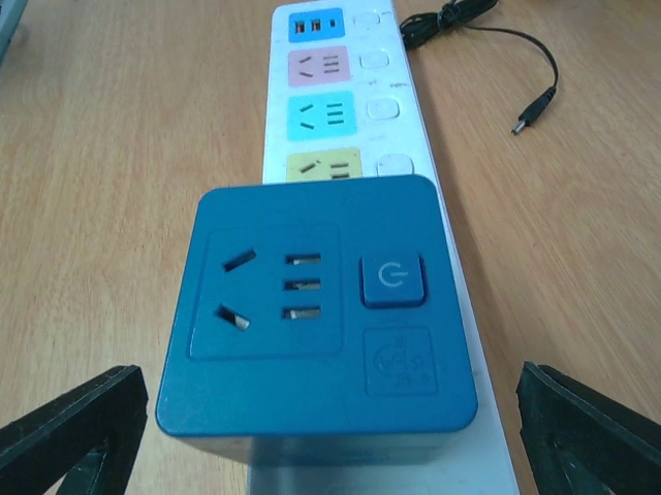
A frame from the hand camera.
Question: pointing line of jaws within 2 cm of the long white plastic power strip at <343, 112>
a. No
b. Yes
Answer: a. No

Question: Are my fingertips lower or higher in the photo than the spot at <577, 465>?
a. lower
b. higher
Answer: b. higher

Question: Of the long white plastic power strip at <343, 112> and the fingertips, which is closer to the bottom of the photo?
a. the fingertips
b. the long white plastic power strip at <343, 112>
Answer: a. the fingertips

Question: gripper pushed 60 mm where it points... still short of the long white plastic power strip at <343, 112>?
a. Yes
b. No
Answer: a. Yes

